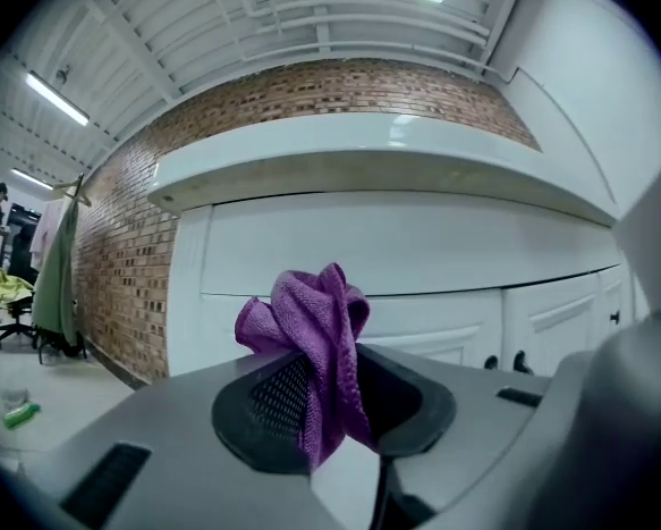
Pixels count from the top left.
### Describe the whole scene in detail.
A gripper with dark, textured fingertips holds a crumpled purple cloth in front of a white cabinet with a thick white countertop. Behind it are a brick wall and a white ceiling with beams, pipes and strip lights. On the left, green and pale pink fabric hangs from a stand, and a green item lies on the light floor.

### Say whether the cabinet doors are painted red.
No, they are white.

### Which sits further from the lens, point (x=203, y=241) or point (x=350, y=344)?
point (x=203, y=241)

### When you look at this picture and think about how far things are from the camera, which would you say is nearer, point (x=367, y=209) or point (x=298, y=157)?
point (x=298, y=157)

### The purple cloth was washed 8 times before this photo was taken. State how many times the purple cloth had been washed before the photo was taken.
8 times

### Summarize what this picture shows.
A gripper is holding a purple cloth in front of a white cabinet in a room with a brick wall.

